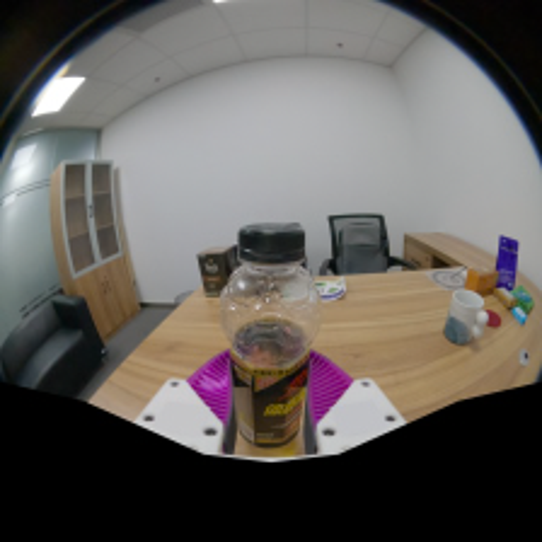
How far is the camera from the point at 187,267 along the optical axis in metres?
2.07

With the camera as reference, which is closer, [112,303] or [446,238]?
[446,238]

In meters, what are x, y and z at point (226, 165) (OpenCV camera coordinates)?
(-0.413, -0.932, 1.702)

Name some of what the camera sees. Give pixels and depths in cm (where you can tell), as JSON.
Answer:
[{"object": "black office chair", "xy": [359, 243], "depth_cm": 126.4}, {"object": "white cup", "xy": [463, 318]}, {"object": "blue box", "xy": [506, 257]}, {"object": "wooden table", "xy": [388, 327], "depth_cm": 41.3}, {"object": "clear plastic bottle", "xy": [269, 339]}, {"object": "wooden cabinet", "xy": [93, 238], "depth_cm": 158.0}]

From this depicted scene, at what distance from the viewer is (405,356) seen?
31.7 centimetres

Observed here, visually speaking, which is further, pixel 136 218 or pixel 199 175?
pixel 136 218

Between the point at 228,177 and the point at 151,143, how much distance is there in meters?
1.06

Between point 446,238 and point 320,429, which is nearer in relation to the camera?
point 320,429

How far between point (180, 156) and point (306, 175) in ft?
4.03

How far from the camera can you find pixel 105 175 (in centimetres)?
163.8

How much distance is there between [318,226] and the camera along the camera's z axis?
1775 millimetres

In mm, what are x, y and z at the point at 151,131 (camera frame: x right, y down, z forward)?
(-1323, -1507, 1630)

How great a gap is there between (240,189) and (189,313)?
4.719ft

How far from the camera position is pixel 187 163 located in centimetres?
172.4

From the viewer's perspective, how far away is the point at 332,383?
0.10m

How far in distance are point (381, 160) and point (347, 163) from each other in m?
0.33

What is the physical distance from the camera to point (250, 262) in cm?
9.8

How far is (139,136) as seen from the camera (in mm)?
1653
